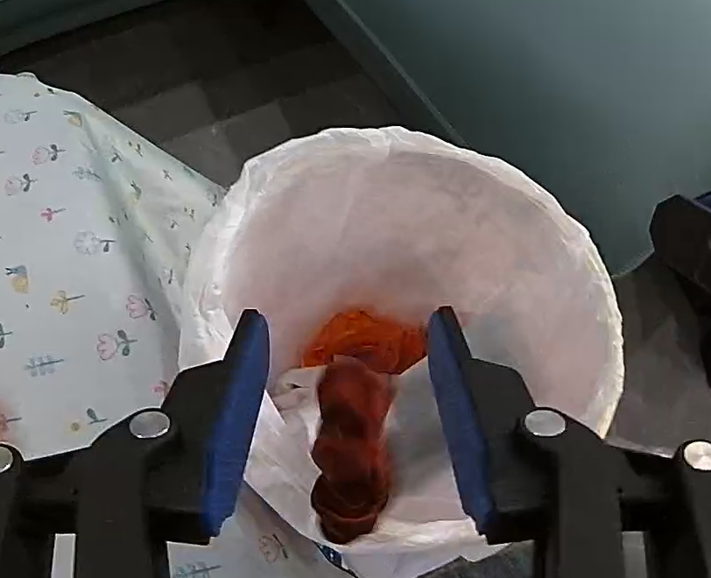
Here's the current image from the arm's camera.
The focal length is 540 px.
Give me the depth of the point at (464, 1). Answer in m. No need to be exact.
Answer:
~0.54 m
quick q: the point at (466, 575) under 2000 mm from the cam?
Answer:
yes
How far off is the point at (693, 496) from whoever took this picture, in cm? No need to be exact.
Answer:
~6 cm
